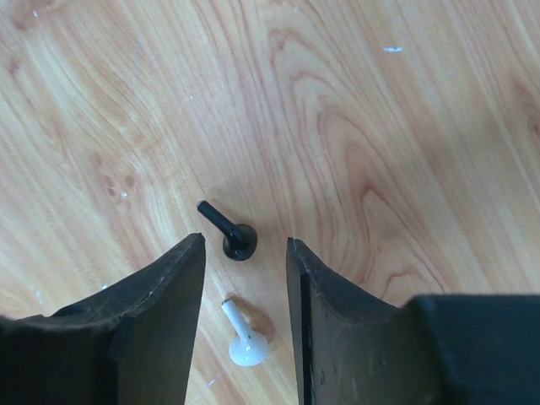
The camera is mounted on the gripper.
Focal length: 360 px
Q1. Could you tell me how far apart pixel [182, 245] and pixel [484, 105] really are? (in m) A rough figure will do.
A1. 0.13 m

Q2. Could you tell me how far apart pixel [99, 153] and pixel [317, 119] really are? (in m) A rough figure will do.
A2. 0.10 m

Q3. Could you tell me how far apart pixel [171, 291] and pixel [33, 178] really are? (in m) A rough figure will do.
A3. 0.13 m

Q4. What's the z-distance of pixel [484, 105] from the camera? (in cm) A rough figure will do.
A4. 14 cm

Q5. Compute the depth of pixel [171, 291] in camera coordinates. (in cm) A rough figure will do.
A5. 9 cm

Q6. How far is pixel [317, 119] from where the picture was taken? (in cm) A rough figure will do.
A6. 15 cm

